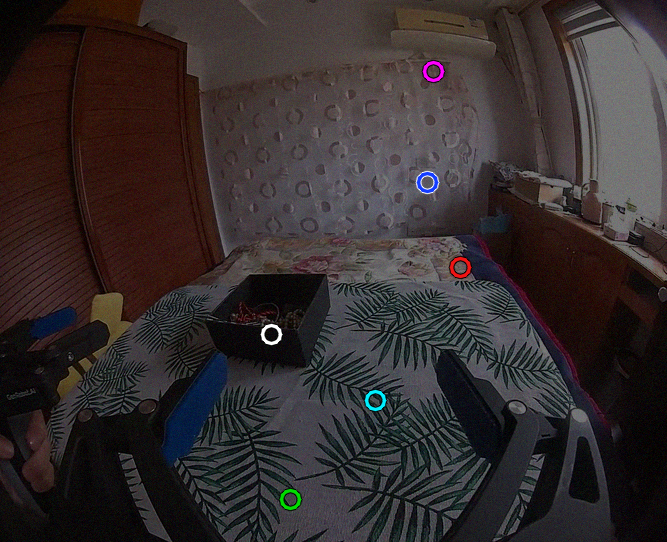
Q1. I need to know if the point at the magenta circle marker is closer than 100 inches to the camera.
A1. yes

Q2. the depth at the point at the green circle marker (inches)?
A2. around 5.7 inches

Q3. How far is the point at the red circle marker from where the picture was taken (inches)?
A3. around 42.8 inches

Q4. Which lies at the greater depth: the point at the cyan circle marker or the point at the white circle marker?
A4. the point at the white circle marker

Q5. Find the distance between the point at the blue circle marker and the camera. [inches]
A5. around 74.0 inches

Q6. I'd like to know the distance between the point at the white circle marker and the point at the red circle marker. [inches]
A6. around 41.7 inches

